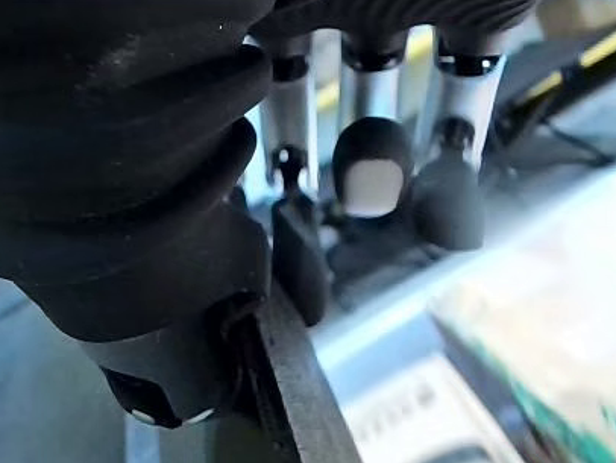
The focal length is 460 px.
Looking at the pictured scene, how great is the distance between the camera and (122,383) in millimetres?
82

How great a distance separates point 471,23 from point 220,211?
3.04 inches

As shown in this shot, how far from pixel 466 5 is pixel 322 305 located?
0.255ft

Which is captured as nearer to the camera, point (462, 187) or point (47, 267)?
point (47, 267)

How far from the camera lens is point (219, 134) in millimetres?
74

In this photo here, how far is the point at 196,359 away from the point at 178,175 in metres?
0.034

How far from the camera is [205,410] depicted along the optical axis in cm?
8.9

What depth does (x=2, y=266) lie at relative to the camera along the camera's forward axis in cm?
6.5

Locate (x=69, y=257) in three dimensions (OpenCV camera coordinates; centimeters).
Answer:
(-3.4, 0.4, 6.5)

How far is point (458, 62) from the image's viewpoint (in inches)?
5.18

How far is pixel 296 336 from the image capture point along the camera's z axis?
0.090 m

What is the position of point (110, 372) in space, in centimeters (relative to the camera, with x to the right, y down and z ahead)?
(-3.4, 2.4, 8.0)

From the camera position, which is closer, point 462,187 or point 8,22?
point 8,22

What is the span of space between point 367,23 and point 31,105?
0.262 feet

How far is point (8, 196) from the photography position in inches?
2.37

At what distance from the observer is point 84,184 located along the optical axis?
6.0 cm

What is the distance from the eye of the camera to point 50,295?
7.3cm

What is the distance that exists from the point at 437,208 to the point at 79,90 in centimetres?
11.4

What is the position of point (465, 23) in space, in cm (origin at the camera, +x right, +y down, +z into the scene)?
(3.8, -5.0, 10.9)

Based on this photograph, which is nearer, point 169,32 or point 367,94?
point 169,32

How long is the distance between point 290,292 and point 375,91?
7.1 centimetres
